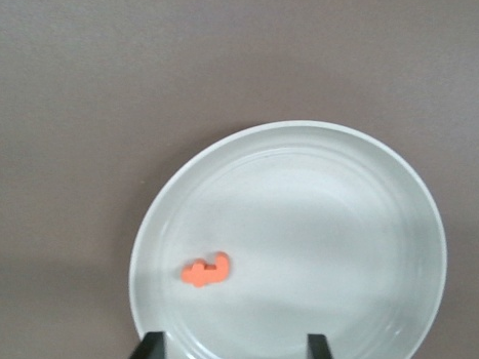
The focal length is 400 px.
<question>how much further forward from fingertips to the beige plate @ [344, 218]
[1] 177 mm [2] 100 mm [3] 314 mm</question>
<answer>2</answer>
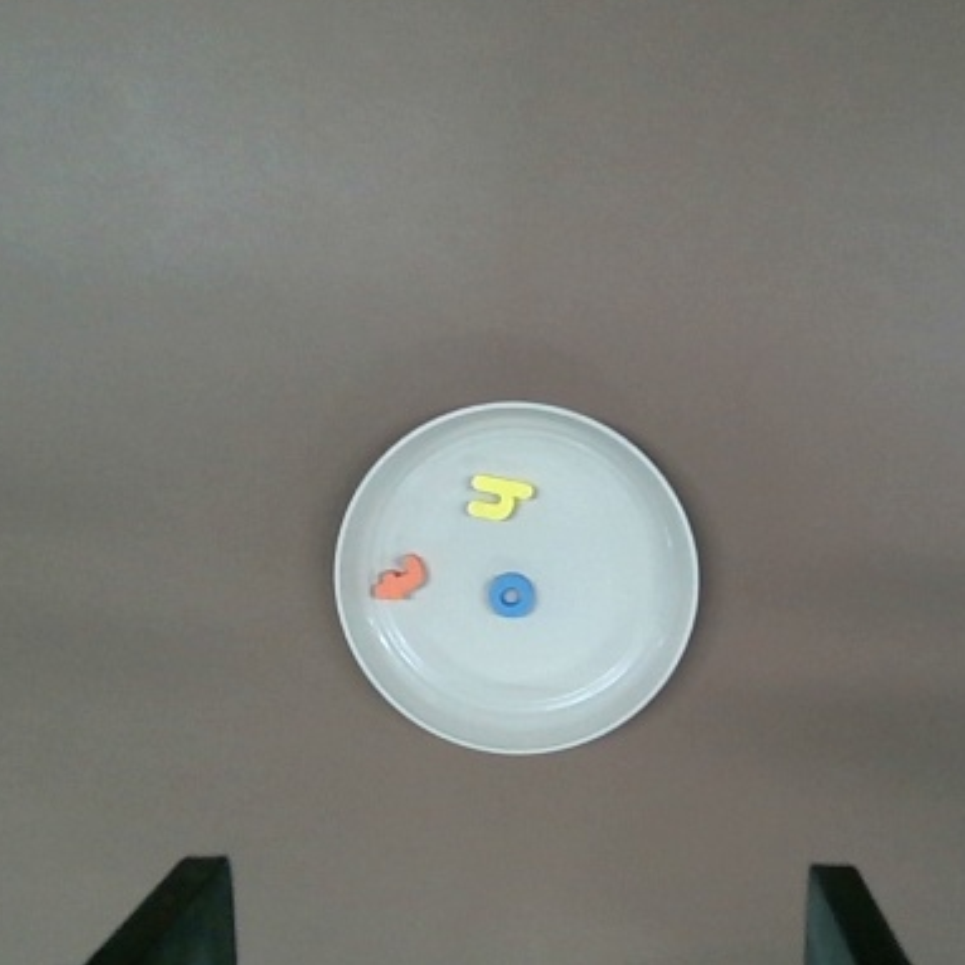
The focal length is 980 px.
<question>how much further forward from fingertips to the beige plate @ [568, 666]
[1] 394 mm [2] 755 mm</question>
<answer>1</answer>
